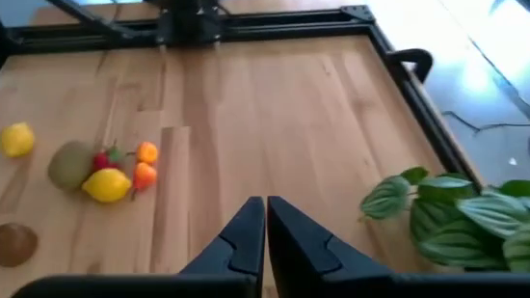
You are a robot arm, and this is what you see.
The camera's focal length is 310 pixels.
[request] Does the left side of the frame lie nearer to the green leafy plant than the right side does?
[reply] no
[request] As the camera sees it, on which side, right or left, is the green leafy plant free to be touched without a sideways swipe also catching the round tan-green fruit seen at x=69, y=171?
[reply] right
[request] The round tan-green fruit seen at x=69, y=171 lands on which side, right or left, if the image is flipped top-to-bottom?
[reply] left
